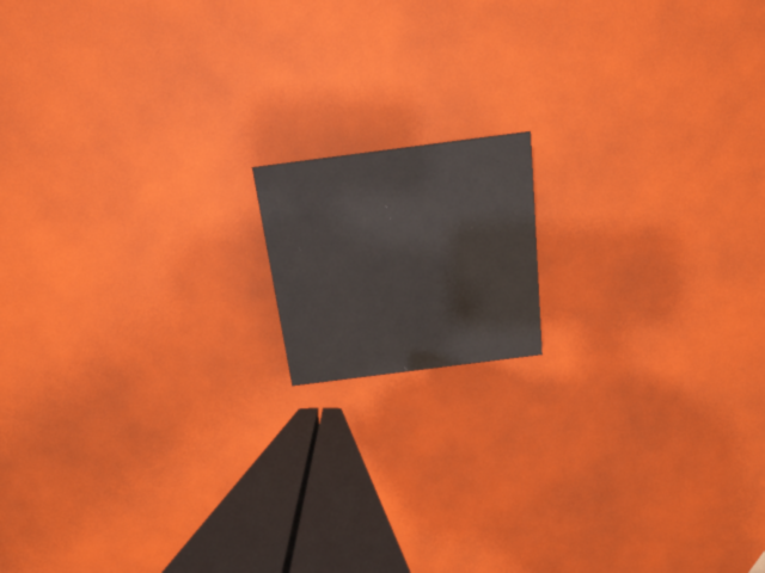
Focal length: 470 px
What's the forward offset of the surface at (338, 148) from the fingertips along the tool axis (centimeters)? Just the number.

15.1

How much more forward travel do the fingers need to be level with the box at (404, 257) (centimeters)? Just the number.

11.0

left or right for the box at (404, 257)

right

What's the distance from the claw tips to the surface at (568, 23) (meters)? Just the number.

0.221

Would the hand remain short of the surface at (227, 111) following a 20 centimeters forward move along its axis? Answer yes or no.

no

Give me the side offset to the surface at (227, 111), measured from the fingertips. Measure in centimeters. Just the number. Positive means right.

-5.7

